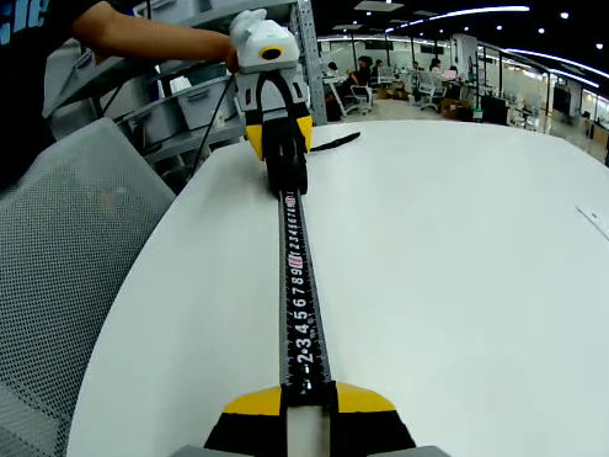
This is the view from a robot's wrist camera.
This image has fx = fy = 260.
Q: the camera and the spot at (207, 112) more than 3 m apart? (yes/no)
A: No.
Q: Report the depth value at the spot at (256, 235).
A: Around 0.244 m.
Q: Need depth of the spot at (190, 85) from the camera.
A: Around 1.212 m.
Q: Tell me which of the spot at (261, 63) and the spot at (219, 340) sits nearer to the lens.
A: The spot at (219, 340).
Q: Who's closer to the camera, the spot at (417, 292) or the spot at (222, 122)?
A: The spot at (417, 292).
